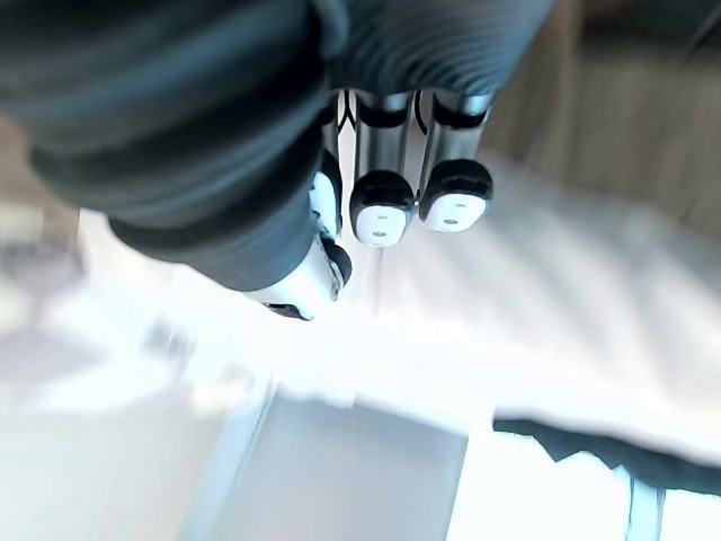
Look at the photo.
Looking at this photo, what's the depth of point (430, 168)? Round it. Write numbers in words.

Twelve centimetres.

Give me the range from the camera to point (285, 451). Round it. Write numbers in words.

One hundred forty-six centimetres.

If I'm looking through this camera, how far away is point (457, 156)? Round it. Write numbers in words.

Eleven centimetres.

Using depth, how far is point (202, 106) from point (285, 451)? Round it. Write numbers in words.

One hundred sixty-two centimetres.

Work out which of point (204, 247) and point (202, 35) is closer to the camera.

Point (202, 35).

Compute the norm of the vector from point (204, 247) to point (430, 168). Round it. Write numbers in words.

Eight centimetres.

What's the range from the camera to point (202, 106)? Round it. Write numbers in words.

Five centimetres.

